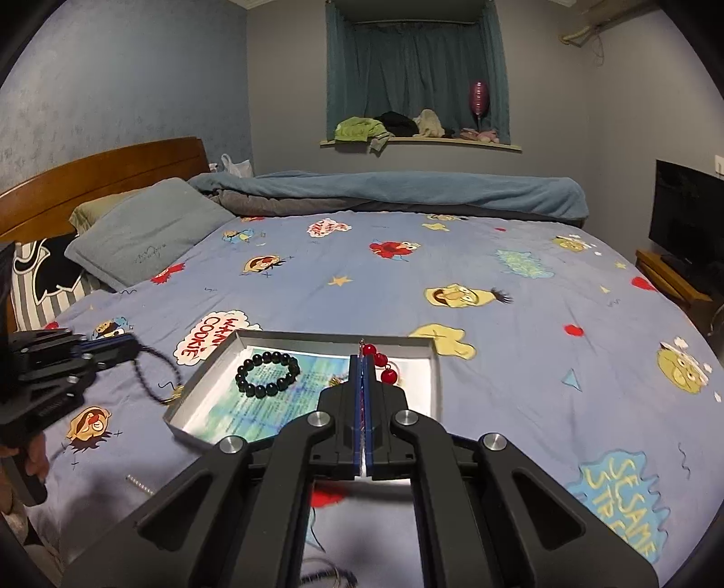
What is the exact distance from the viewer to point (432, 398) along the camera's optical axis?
28.1 centimetres

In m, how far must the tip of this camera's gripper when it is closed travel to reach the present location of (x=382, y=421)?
0.049

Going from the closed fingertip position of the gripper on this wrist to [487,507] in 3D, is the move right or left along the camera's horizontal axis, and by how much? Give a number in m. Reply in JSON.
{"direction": "right", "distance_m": 0.032}

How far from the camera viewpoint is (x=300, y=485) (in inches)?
2.12

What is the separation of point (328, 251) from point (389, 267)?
19.4 cm

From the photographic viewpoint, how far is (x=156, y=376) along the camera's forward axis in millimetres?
344

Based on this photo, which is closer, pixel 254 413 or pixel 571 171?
pixel 254 413

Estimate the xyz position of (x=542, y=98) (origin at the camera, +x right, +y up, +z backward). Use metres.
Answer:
(1.439, 1.542, -1.393)

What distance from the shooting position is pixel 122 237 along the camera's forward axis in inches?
26.67

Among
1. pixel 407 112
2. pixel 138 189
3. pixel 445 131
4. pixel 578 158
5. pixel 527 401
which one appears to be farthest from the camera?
pixel 407 112

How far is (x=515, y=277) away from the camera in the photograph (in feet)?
1.724

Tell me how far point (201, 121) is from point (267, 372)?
1.951m

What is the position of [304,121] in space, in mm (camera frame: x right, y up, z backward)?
(-450, 1443, -1952)

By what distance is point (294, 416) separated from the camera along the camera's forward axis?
29.1cm

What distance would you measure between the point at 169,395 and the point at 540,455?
0.464 meters

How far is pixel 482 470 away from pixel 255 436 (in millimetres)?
274

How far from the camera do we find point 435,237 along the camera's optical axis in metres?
0.780

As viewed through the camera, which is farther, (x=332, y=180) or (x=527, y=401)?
(x=332, y=180)

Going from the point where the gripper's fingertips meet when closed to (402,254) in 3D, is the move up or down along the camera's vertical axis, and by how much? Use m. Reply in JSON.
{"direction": "up", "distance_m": 0.139}

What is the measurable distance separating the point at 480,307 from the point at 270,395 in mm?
359

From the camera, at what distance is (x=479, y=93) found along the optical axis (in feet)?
6.064

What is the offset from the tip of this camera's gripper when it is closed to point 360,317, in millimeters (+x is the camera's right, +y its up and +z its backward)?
(2, 1, -333)

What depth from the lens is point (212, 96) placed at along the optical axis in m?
1.441

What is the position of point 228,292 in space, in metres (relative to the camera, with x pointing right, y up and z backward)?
(-0.288, 0.007, -0.572)

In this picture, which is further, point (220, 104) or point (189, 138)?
point (220, 104)

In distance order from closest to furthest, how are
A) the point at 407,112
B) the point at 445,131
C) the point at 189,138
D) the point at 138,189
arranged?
the point at 138,189 → the point at 189,138 → the point at 445,131 → the point at 407,112

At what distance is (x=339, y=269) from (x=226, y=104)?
6.601 feet
